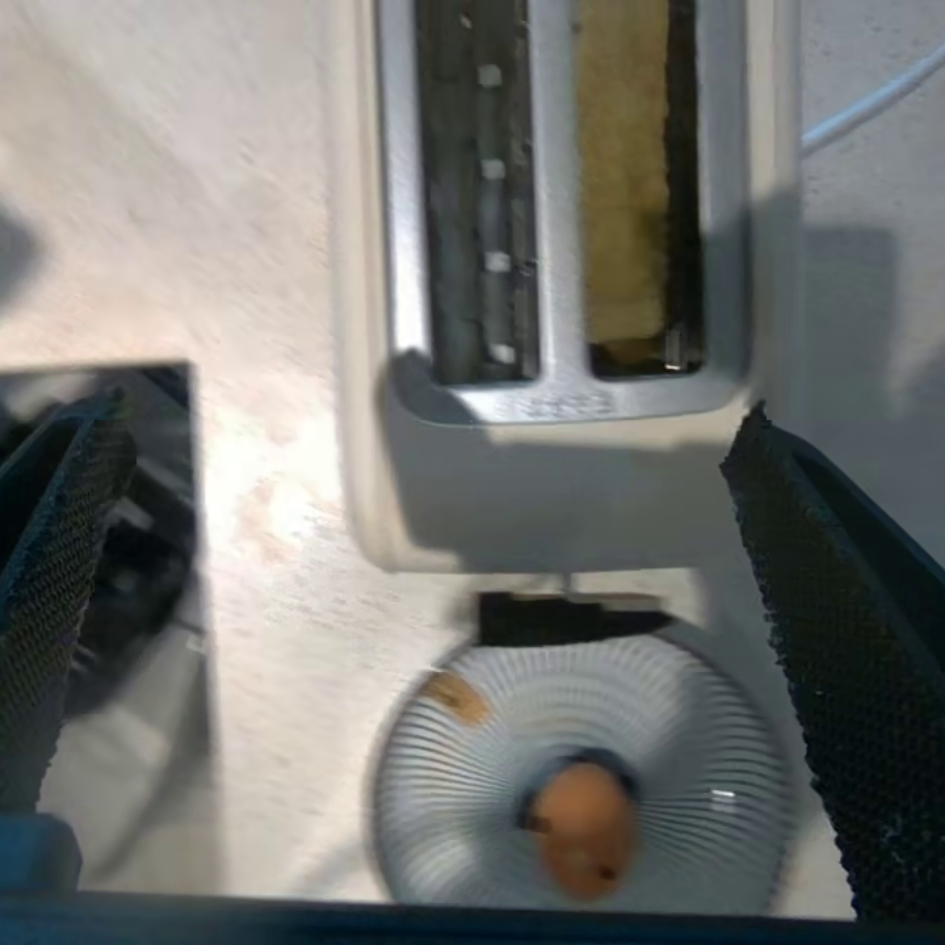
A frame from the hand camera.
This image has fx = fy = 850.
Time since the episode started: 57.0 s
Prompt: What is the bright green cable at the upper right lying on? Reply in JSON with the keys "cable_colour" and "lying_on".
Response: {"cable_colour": "pale blue or white, not bright green", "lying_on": "the pale countertop"}

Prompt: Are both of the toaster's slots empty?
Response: No, the right slot has something yellowish-brown in it.

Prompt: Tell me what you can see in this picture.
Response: Between two dark textured gripper fingers, a pale two-slot toaster sits on a light countertop above a round ribbed dish holding an orange-brown egg-shaped object, with a dark reflective rectangular area at the left.

Prompt: Can you tell how far the object at (622,196) is from the camera? Tell me briefly.
Response: Estimated at 22.4 cm.

Prompt: What would you say the width of the egg at (583,820) is? Tell me briefly.
Response: Close to 4.9 cm.

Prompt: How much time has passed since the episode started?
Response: 57.0 seconds have passed since the episode started.

